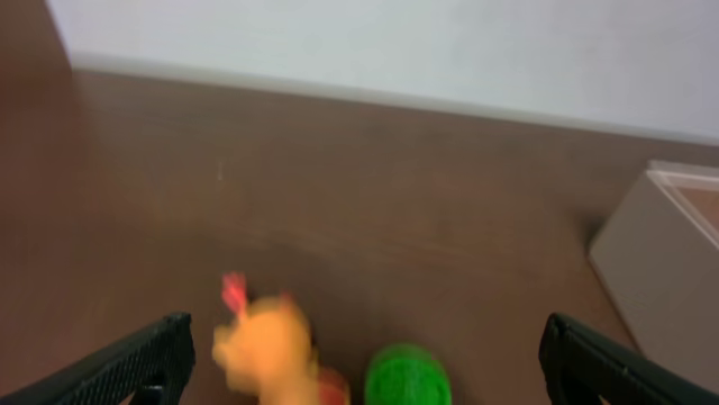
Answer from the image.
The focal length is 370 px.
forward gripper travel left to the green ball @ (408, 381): 3.0 in.
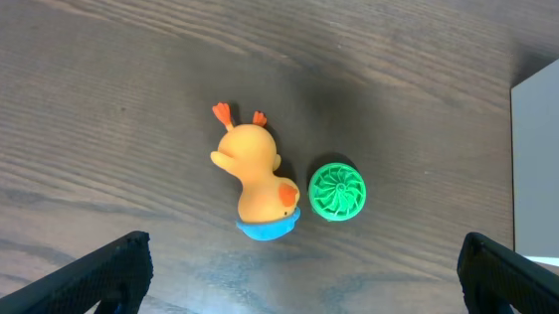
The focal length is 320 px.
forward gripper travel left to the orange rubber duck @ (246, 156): 6.5 in.
